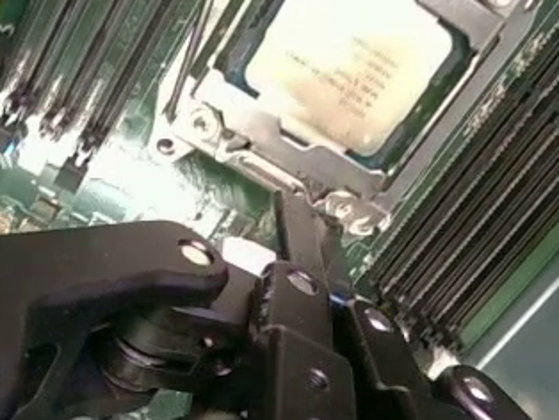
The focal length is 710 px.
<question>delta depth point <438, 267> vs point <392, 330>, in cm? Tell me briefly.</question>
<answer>By about 9 cm.</answer>
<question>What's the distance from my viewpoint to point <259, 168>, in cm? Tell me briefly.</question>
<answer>I'd estimate 20 cm.</answer>
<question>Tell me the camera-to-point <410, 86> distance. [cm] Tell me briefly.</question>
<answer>The depth is 19 cm.</answer>
